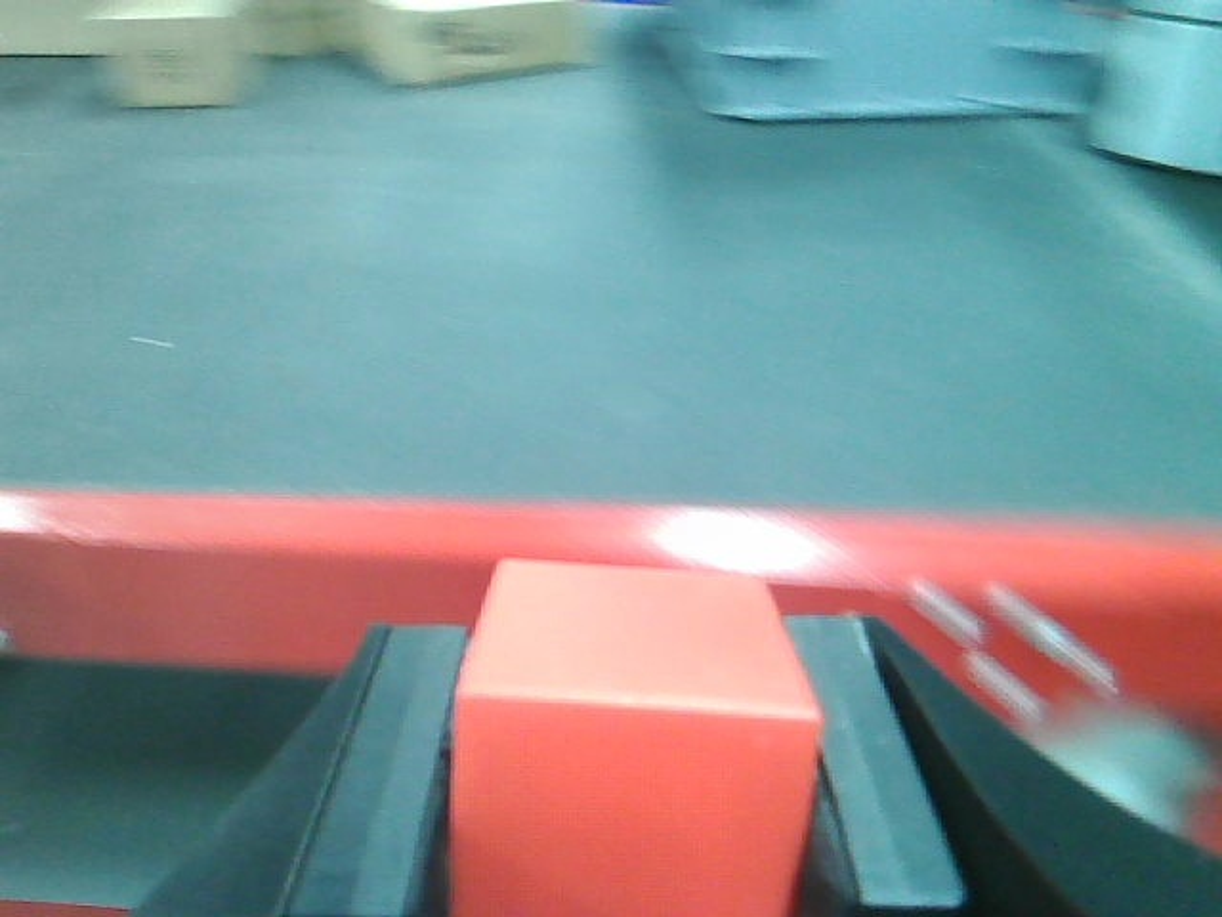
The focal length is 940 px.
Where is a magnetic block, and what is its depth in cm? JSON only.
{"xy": [632, 738], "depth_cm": 8.4}
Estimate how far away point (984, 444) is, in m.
0.570
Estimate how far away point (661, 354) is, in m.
0.592
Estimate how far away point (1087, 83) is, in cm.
80.1
